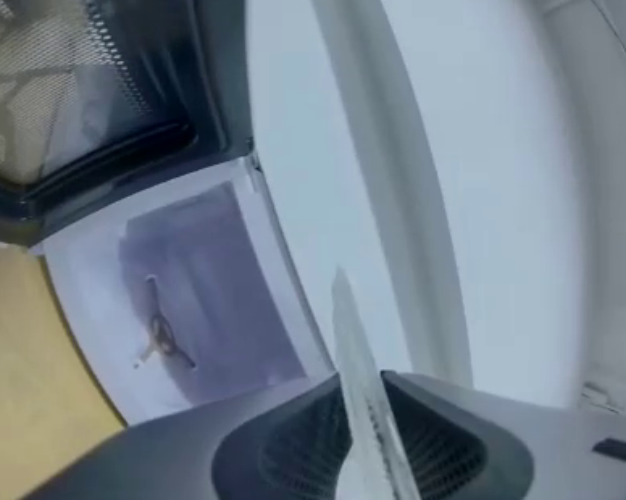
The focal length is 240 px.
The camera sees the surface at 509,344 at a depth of 79.8 cm.
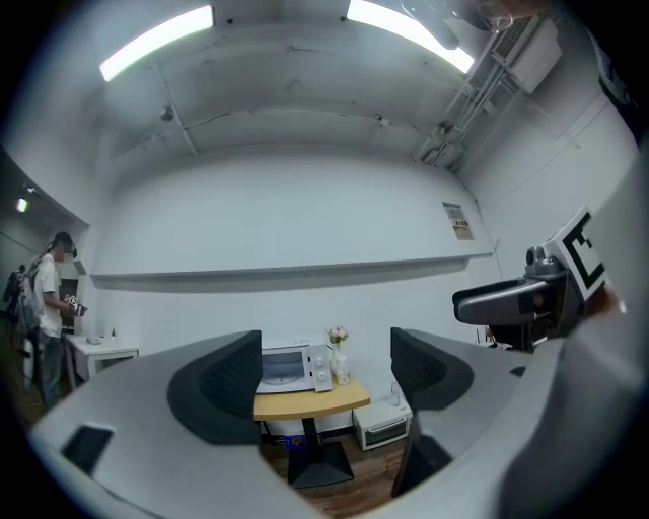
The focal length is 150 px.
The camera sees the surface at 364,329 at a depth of 121.2 cm.
